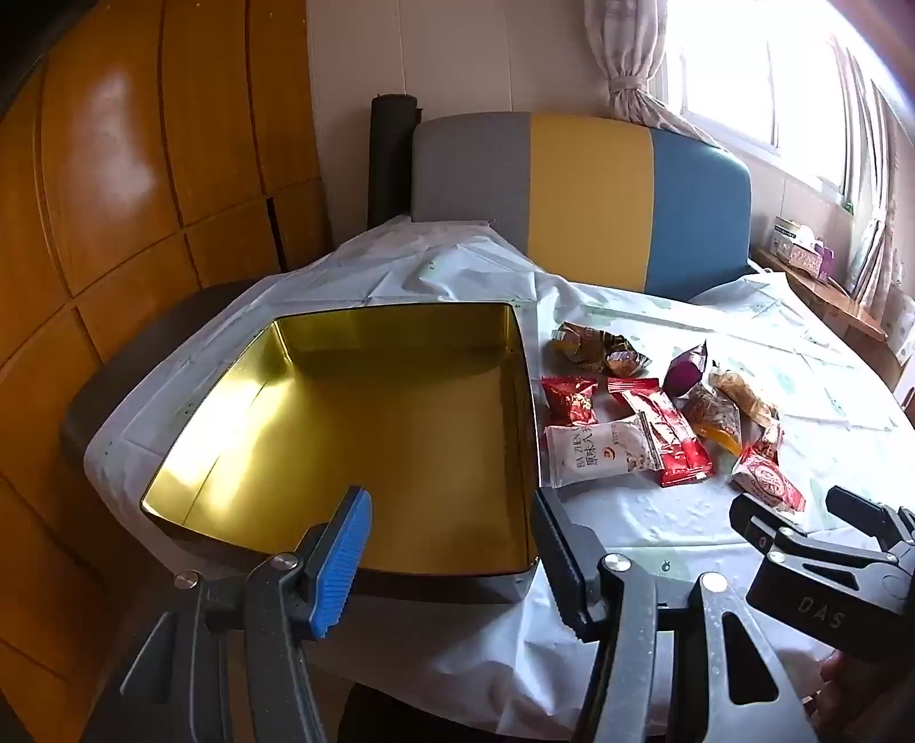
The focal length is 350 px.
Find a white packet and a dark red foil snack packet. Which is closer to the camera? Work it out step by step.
White packet: at (617, 447), depth ≈ 23.6 cm
Dark red foil snack packet: at (570, 395), depth ≈ 28.2 cm
Compare the depths: 23.6 < 28.2
Closer to the camera: white packet
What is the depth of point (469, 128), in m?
0.847
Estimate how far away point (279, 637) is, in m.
0.049
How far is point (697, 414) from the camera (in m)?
0.259
